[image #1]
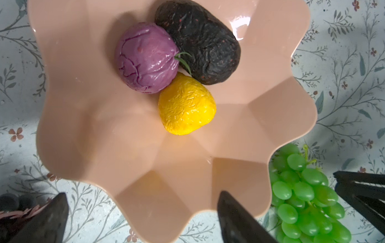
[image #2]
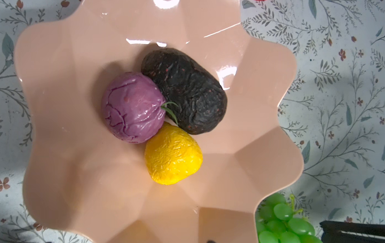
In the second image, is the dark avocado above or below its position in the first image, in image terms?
below
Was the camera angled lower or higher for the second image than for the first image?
higher
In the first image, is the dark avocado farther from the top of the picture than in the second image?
no
